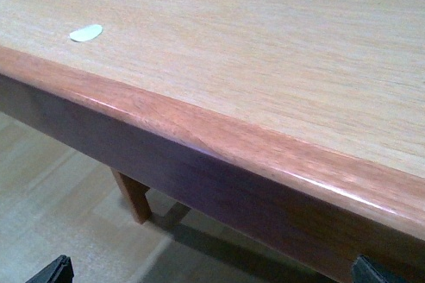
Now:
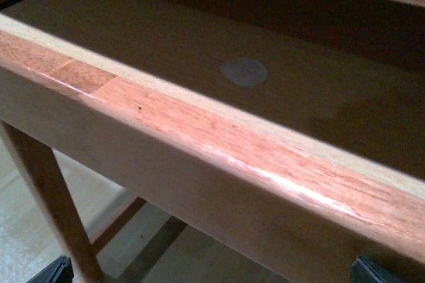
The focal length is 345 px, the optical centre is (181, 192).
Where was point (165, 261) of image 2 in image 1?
hidden
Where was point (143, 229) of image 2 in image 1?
hidden
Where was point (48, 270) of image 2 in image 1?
on the gripper
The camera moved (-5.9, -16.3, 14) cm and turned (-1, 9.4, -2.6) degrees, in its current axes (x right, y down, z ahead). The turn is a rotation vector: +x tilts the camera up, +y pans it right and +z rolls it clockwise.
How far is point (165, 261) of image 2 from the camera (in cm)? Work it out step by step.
Match in image 1: hidden, so can't triangulate
Estimated depth ~ 86.2 cm
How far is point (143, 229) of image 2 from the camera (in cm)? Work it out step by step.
Match in image 1: hidden, so can't triangulate
Estimated depth ~ 92.2 cm
